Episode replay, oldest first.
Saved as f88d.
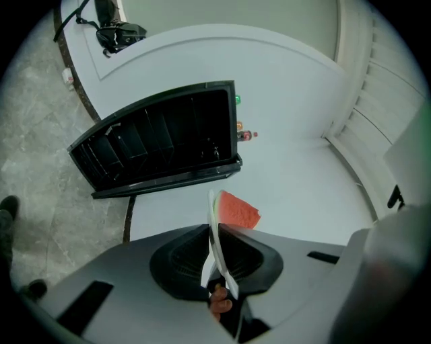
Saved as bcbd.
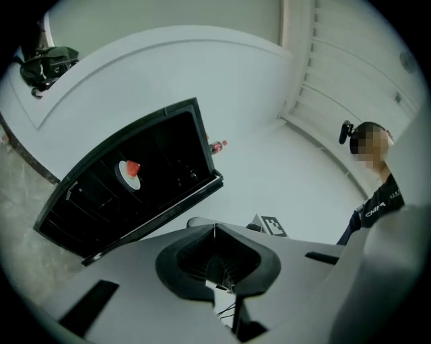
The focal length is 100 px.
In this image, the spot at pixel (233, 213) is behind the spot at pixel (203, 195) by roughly 0.274 m.
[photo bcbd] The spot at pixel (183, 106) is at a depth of 0.300 m.
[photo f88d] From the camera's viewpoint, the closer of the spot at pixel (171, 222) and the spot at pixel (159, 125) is the spot at pixel (159, 125).
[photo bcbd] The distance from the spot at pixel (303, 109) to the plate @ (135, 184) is 2.432 m.
